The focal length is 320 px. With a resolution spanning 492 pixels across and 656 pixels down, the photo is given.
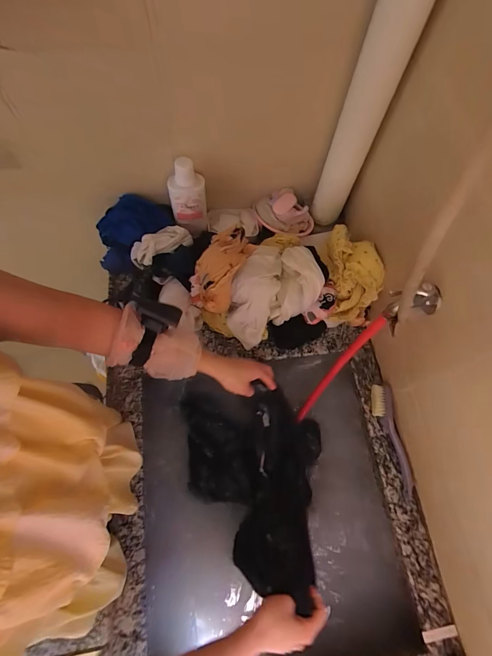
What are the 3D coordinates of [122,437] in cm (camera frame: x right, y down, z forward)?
(-22.0, 19.4, 57.4)

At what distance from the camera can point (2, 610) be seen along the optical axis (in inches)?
9.71

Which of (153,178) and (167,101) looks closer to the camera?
(167,101)

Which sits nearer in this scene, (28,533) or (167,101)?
(28,533)

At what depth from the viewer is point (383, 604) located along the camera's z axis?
634 mm

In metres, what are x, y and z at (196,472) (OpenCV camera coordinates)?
(-0.117, 0.344, 0.770)

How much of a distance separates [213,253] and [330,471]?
0.567 metres

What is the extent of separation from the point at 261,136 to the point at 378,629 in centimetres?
99.6

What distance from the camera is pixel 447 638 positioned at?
0.549 metres

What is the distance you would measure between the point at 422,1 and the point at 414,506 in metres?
0.813

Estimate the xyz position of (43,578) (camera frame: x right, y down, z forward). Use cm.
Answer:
(-18.1, 22.5, 28.9)

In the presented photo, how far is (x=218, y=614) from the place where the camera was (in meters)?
0.626

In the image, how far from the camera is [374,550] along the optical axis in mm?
681

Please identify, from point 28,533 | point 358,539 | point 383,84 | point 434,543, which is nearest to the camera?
point 28,533

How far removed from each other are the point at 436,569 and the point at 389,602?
0.124m

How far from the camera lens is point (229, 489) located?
74.5 centimetres

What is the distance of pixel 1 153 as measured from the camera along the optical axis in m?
0.607

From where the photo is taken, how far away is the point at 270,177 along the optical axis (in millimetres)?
759

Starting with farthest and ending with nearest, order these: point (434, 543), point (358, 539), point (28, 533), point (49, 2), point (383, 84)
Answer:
point (358, 539), point (434, 543), point (383, 84), point (49, 2), point (28, 533)

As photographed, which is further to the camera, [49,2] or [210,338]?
[210,338]

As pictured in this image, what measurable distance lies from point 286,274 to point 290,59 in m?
0.352

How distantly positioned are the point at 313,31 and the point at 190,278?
43.1cm

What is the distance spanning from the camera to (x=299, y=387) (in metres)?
0.820
